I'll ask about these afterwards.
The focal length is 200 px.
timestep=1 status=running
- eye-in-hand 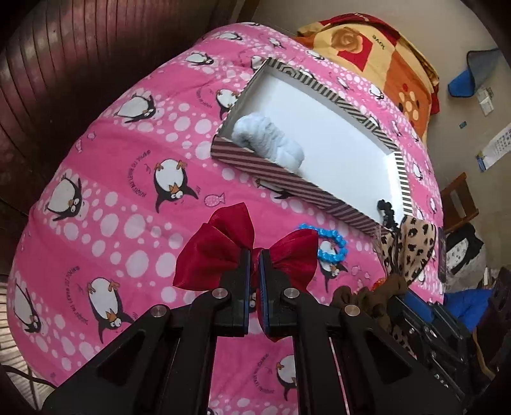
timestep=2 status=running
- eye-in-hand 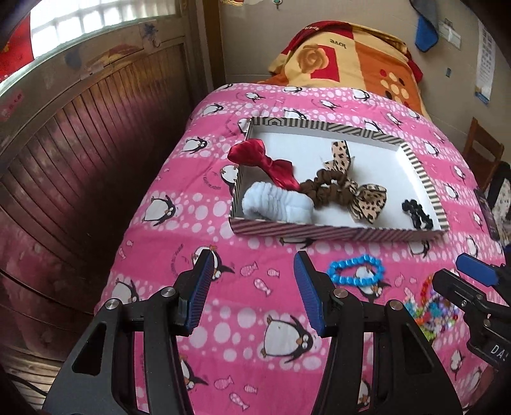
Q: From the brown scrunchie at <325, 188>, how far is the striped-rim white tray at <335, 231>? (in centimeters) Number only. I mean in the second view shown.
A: 6.8
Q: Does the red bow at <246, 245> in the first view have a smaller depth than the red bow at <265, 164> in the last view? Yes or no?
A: Yes.
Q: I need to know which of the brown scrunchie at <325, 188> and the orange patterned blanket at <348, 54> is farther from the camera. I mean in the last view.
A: orange patterned blanket
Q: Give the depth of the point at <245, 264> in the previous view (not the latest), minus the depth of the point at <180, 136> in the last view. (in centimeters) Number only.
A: -48.4
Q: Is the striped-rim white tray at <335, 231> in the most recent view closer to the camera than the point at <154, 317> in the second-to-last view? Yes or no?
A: No.
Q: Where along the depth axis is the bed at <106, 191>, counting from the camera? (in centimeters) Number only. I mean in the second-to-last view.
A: 14.9
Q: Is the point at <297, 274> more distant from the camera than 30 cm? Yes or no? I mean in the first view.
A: No.
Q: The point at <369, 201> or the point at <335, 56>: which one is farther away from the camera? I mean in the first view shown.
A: point at <335, 56>
